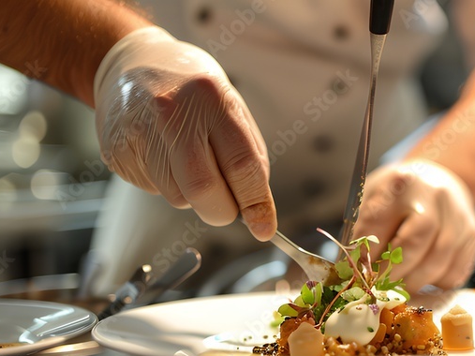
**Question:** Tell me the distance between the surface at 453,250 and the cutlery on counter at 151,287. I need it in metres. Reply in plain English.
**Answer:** Straight-line distance, the surface at 453,250 to the cutlery on counter at 151,287: 0.199 m.

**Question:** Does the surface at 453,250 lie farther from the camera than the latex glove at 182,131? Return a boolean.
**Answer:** true

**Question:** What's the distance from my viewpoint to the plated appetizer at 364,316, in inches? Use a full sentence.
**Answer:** Relative to the camera, the plated appetizer at 364,316 sits at a depth of 25.4 in.

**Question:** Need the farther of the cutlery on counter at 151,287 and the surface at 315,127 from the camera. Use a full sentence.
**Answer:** Of the cutlery on counter at 151,287 and the surface at 315,127, the more distant from the viewpoint is the surface at 315,127.

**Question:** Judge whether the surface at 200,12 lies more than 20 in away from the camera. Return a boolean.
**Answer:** true

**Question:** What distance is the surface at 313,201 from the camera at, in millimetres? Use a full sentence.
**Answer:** The surface at 313,201 has a depth from the camera of 1129 mm.

